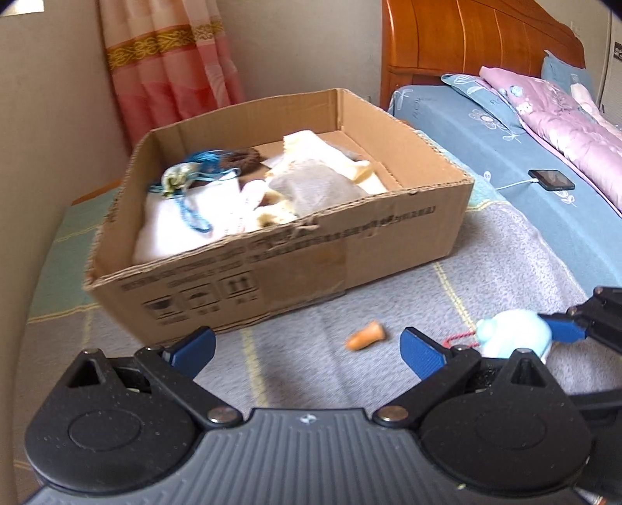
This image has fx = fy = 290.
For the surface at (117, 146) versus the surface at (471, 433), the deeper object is the surface at (117, 146).
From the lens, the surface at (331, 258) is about 17.0 centimeters away.
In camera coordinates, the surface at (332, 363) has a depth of 17.3 centimeters.
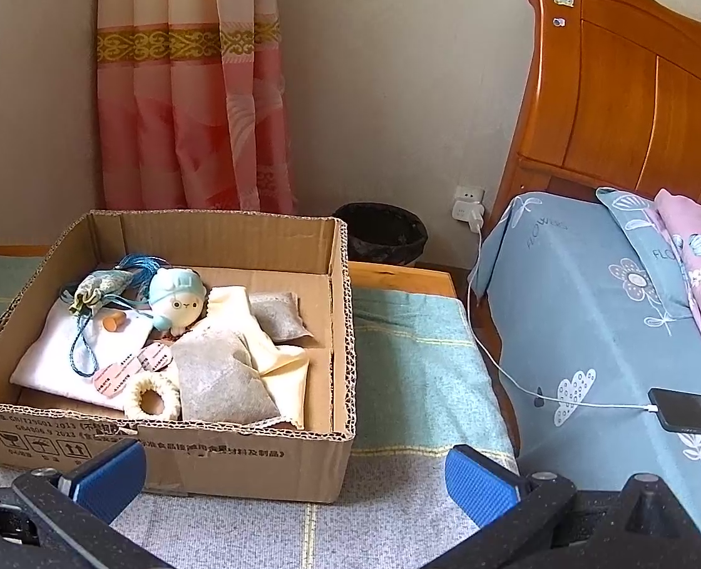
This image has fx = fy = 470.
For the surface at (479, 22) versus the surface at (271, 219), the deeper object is the surface at (479, 22).
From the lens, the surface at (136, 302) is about 36.1 centimeters away.
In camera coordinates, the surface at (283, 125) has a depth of 95.8 centimeters.
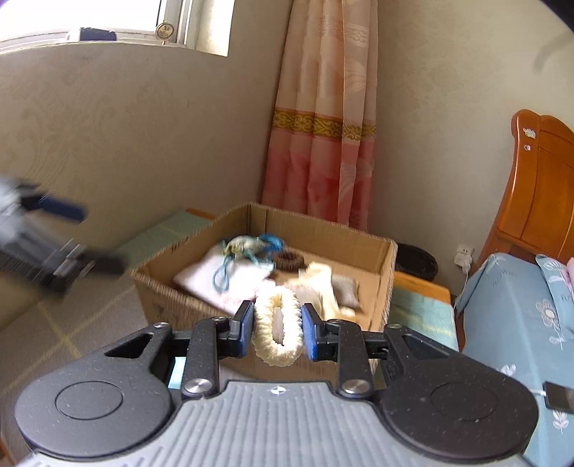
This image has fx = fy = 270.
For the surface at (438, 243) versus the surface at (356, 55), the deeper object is the surface at (438, 243).
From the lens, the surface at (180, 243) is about 31.7 centimeters away.
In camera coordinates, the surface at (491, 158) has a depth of 82.1 centimeters.
